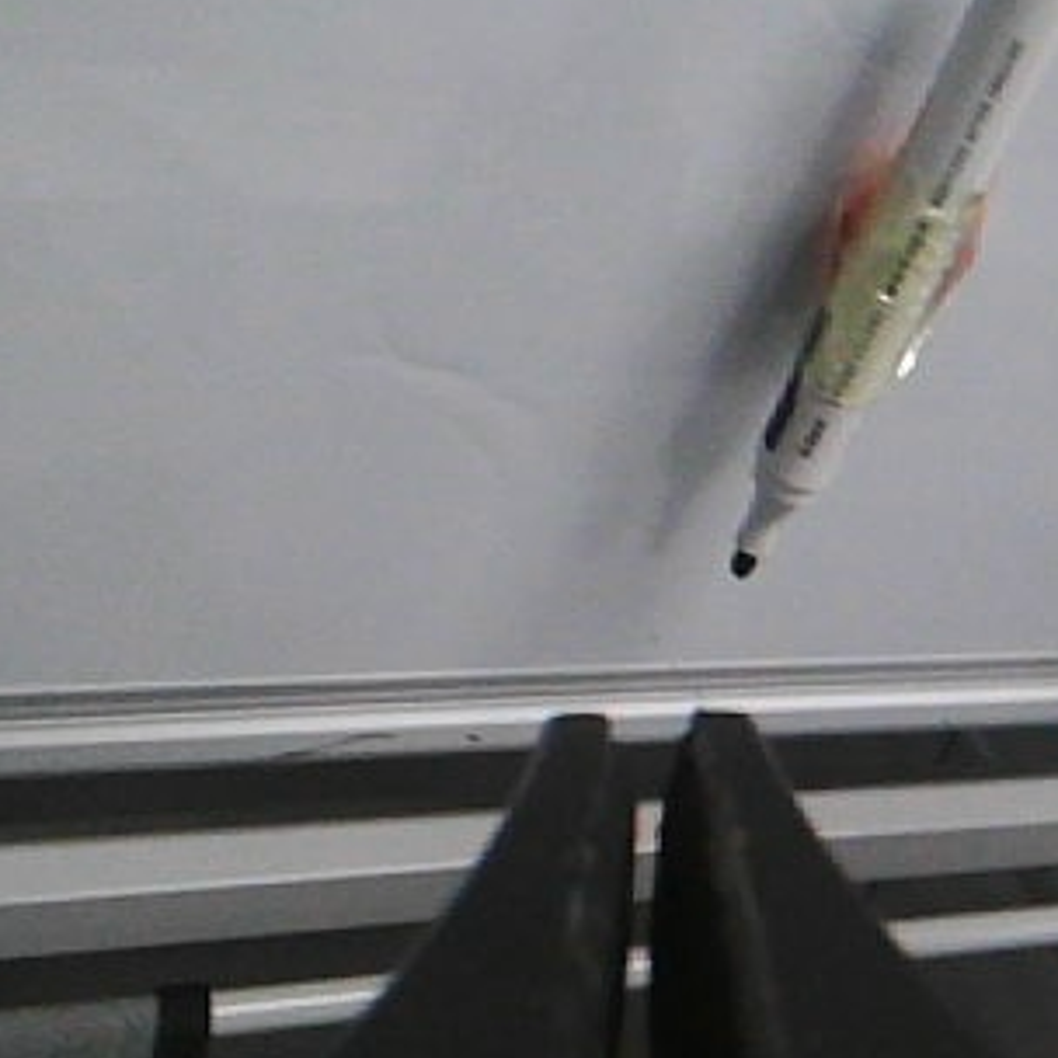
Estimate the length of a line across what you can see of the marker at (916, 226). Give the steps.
Real size ~ 1.5 cm
Opposite edges: (873, 206), (961, 248)
Size in the image = sqrt((961 - 873)**2 + (248 - 206)**2) = 98 px
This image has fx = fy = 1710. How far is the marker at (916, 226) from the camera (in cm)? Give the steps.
Distance from the camera = focal length * real size / size in the image = 1710 * 1.5 / 98 = 26.2 cm
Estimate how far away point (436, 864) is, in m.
0.370
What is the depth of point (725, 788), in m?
0.099
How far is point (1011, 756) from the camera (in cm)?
41.9
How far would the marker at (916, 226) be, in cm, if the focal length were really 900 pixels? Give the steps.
Distance from the camera = focal length * real size / size in the image = 900 * 1.5 / 98 = 13.8 cm
